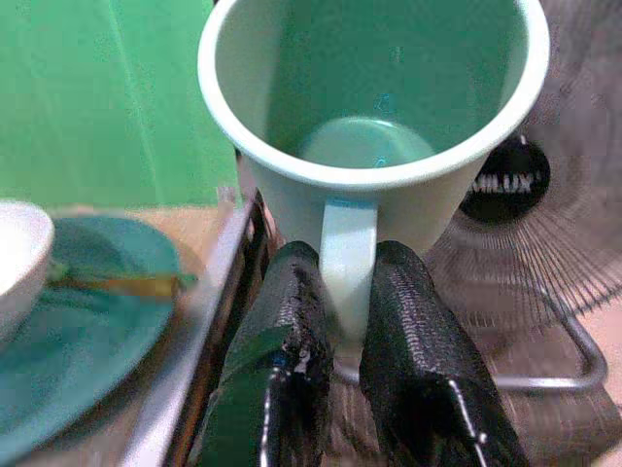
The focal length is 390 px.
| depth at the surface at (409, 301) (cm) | 6.7 |
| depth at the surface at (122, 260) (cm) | 31.0 |
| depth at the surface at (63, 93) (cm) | 33.5 |
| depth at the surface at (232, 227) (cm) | 37.5 |
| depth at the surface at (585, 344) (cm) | 57.6 |
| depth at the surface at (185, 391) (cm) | 22.9 |
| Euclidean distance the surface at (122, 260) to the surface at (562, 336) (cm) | 60.8 |
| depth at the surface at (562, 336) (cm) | 58.7 |
